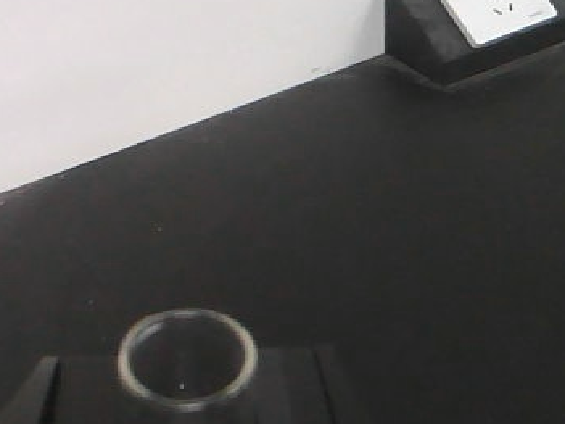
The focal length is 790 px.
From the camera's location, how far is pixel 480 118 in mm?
672

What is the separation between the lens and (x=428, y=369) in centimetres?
46.8

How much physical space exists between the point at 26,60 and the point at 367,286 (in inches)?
12.49

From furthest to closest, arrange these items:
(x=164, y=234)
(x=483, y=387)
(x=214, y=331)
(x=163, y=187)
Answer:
(x=163, y=187) → (x=164, y=234) → (x=483, y=387) → (x=214, y=331)

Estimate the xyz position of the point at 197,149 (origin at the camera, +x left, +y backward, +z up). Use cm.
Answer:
(7.2, -67.6, 5.4)

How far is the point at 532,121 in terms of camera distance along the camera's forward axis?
660mm

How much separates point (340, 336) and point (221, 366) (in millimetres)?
403

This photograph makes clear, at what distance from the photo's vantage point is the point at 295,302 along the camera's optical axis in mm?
520

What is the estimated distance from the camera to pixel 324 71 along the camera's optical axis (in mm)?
756

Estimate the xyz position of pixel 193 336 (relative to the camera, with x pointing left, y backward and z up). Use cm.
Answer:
(1.1, -9.7, -1.5)

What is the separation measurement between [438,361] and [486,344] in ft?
0.102

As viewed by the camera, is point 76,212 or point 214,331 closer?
point 214,331

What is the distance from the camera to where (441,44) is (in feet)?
2.336

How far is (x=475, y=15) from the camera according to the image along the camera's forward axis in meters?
0.724

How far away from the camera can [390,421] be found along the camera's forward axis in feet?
1.448

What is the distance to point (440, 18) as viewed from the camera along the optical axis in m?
0.722

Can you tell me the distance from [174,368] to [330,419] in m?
0.020

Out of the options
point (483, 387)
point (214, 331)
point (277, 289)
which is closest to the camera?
point (214, 331)

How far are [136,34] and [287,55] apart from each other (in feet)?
0.490

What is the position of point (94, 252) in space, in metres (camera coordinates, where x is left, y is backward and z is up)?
(0.139, -0.576, -0.030)

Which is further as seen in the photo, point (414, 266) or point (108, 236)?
point (108, 236)

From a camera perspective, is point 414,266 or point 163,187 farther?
point 163,187

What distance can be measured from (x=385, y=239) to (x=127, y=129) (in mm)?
256
